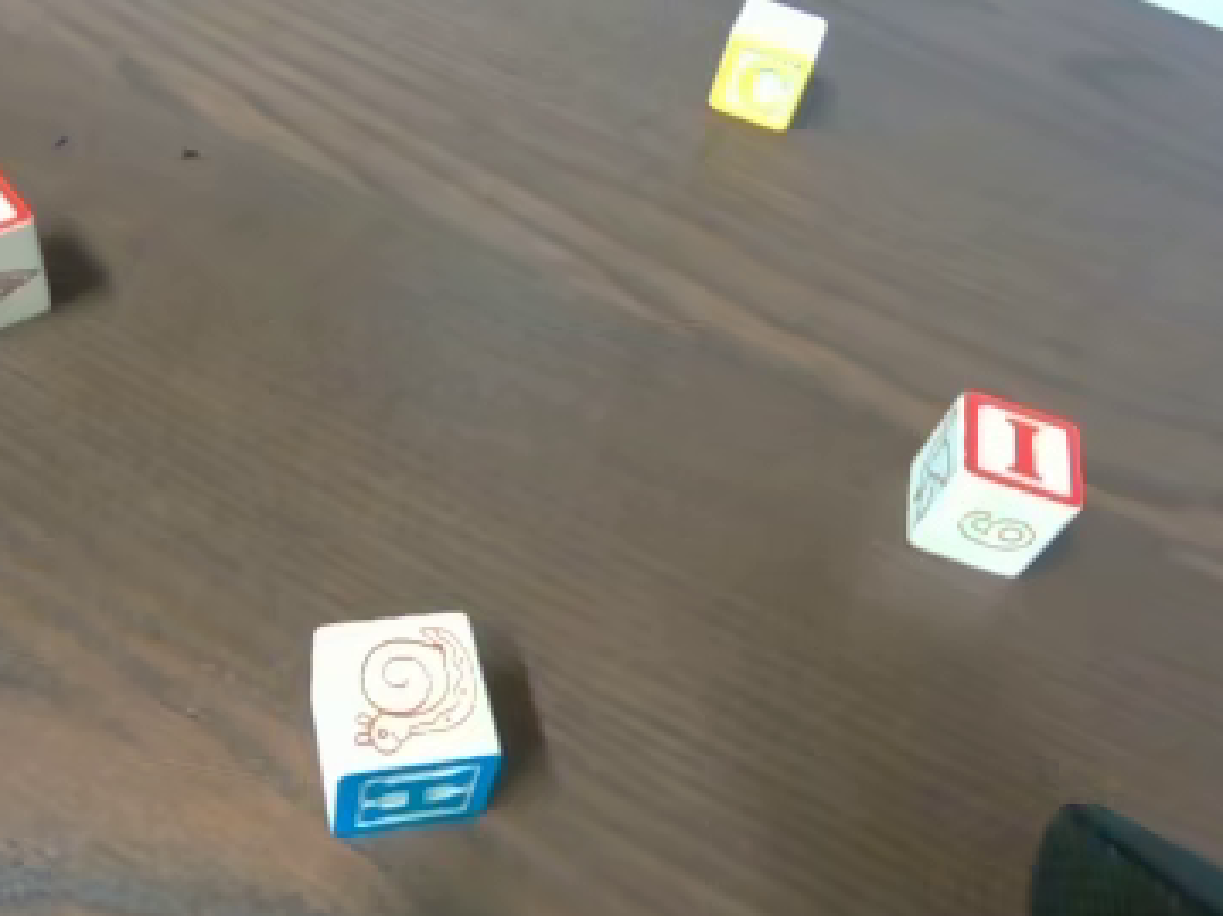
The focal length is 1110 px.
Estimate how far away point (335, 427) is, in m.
0.278
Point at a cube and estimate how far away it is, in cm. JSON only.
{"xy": [999, 468], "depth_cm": 26.0}
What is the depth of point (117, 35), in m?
0.368
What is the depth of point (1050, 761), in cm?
24.9
